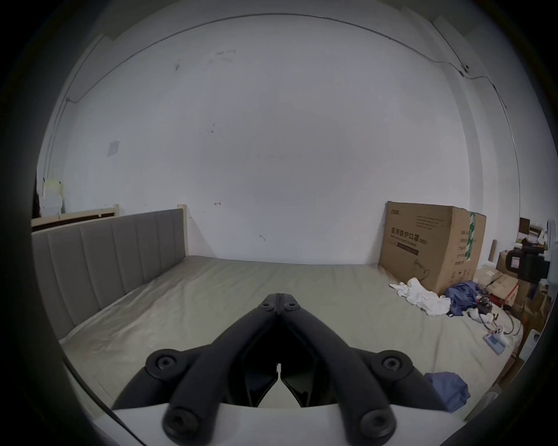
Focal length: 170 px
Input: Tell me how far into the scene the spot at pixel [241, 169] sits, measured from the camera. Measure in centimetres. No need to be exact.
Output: about 106 centimetres
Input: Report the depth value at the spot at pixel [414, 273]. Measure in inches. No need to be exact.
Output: about 28 inches
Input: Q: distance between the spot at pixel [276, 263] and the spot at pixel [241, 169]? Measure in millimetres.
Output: about 685 millimetres
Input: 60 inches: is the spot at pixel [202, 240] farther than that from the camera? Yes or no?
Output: no
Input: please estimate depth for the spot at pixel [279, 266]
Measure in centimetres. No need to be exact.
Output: about 104 centimetres
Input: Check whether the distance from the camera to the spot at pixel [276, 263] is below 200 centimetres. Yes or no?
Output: yes
